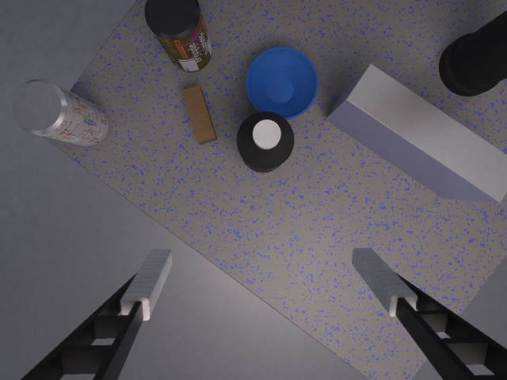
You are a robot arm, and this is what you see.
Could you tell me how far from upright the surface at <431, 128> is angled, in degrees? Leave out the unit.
90
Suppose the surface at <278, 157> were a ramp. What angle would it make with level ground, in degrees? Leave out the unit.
56
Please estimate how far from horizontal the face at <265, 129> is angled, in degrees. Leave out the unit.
0
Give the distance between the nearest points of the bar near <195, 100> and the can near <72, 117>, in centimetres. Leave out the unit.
12.3
